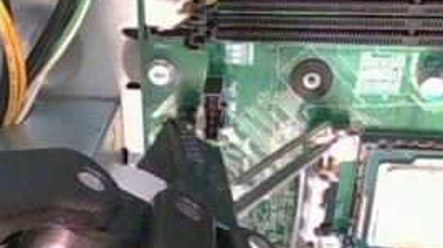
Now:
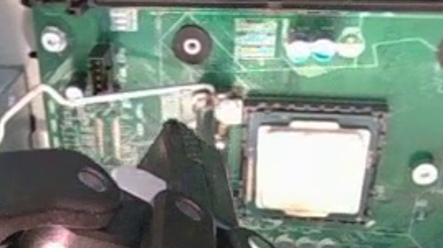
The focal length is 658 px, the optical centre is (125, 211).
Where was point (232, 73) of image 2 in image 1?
[350, 108]
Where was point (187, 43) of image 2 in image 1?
[306, 78]
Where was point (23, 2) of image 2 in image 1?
[127, 32]
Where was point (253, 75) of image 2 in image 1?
[374, 110]
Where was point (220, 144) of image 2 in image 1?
[332, 181]
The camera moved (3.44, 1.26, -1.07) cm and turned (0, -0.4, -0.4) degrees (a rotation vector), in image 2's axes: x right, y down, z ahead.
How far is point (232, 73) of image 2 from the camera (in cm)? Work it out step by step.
Match in image 1: (350, 108)
Lens distortion: small
Corrected for the turn = (350, 108) rotated by (0, 0.4, 0.4) degrees = (356, 109)
Parallax in x = 356 − 232 = 124 px
Pixels from centre = 356 − 125 = 231 px
Depth = (focal length × move right − pixels from centre × move ahead) ÷ parallax = (658 × 3.44 − 231 × (-1.07)) ÷ 124 = (2263.52 − (-247.17)) ÷ 124 = 2510.69 ÷ 124 = 20.2 cm
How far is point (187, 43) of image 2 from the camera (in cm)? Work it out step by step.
Match in image 1: (306, 78)
Lens distortion: small
Corrected for the turn = (306, 78) rotated by (0, 0.4, 0.4) degrees = (312, 79)
Parallax in x = 312 − 187 = 125 px
Pixels from centre = 312 − 125 = 187 px
Depth = (focal length × move right − pixels from centre × move ahead) ÷ parallax = (658 × 3.44 − 187 × (-1.07)) ÷ 125 = (2263.52 − (-200.09)) ÷ 125 = 2463.61 ÷ 125 = 19.7 cm
